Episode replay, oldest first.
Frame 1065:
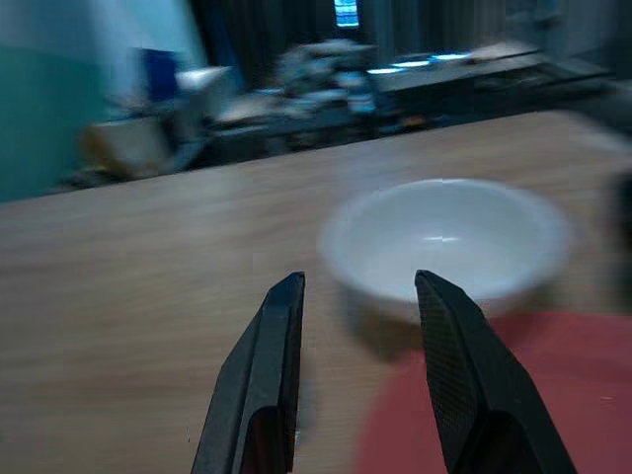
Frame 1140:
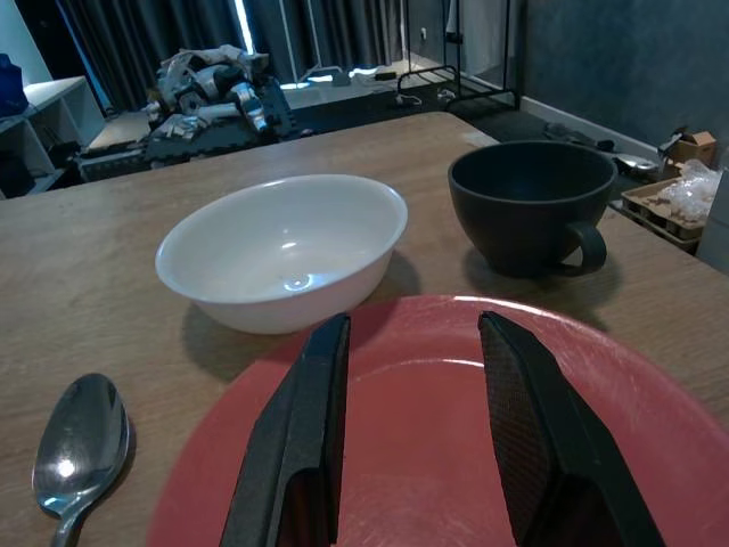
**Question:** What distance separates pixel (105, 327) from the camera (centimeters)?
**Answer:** Estimated at 31.5 cm.

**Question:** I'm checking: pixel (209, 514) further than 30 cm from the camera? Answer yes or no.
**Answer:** no

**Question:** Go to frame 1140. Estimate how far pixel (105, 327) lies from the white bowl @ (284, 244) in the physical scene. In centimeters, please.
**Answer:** That's roughly 13.4 cm.

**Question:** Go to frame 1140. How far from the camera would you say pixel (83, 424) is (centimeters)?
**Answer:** Approximately 22.3 cm.

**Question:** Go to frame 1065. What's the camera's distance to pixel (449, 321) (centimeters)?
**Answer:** Pixel (449, 321) sits about 8.4 cm away.

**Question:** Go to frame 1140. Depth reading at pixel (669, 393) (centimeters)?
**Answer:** 19.0 cm, roughly.

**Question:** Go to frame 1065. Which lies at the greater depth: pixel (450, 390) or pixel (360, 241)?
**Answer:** Pixel (360, 241) is more distant.

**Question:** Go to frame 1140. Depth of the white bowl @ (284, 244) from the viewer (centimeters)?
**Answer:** It's 34.4 cm away.

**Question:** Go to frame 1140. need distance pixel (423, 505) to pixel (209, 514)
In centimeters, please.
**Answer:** Roughly 8.4 cm in a straight line.

